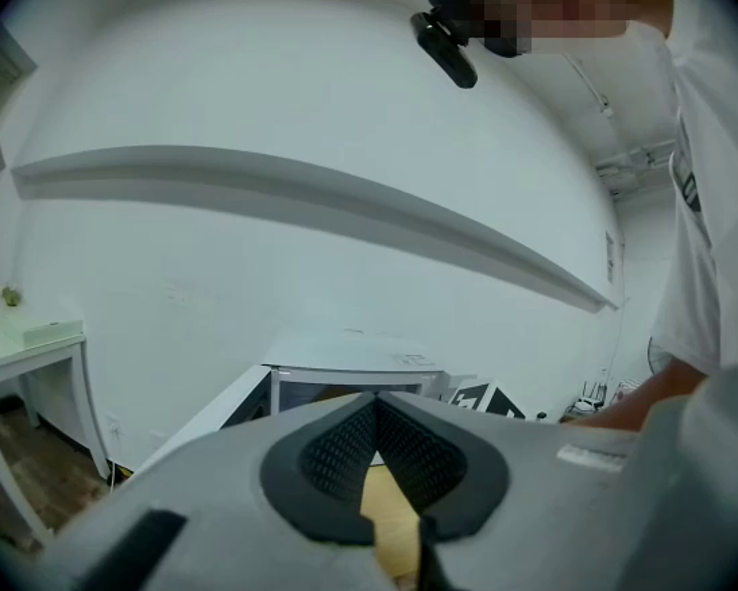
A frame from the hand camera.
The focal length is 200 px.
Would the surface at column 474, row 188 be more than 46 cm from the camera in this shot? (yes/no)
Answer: Yes
